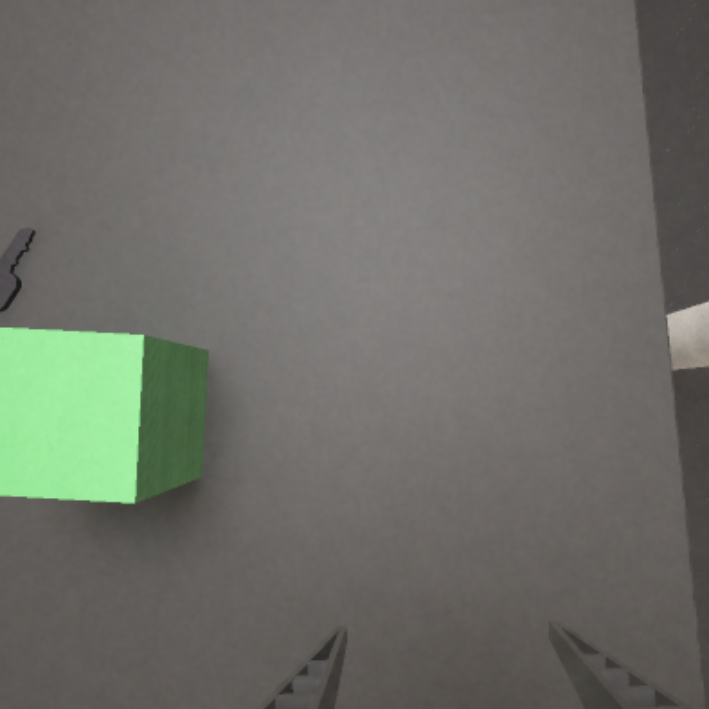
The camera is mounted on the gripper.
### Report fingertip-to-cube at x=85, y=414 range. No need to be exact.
139mm

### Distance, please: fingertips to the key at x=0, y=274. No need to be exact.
245mm

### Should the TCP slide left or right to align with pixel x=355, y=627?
left

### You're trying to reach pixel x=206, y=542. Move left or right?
left

